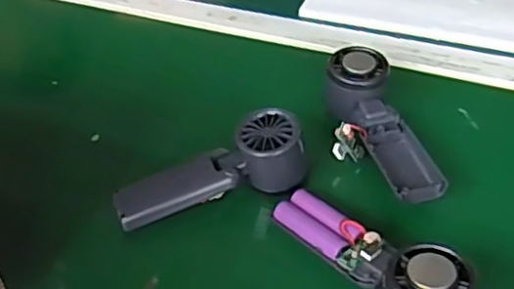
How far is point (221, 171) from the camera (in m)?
0.512
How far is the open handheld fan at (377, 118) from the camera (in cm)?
55.0
